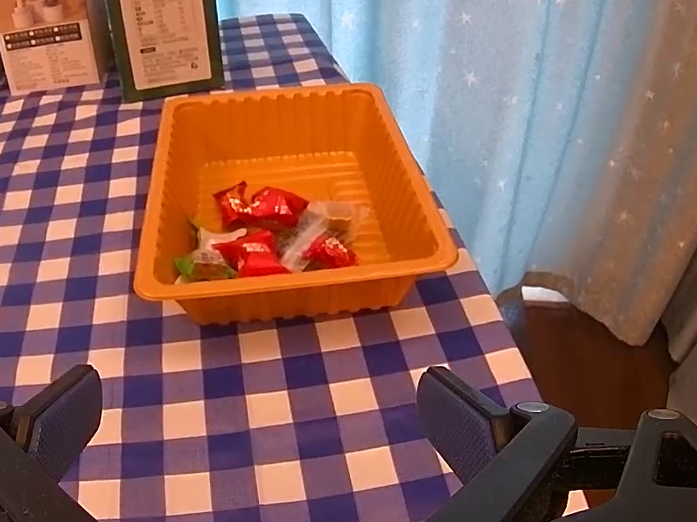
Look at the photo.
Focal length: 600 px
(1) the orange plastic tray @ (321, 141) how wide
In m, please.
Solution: Probably around 0.215 meters.
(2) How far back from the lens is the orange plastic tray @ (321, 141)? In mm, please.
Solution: The camera is 600 millimeters from the orange plastic tray @ (321, 141).
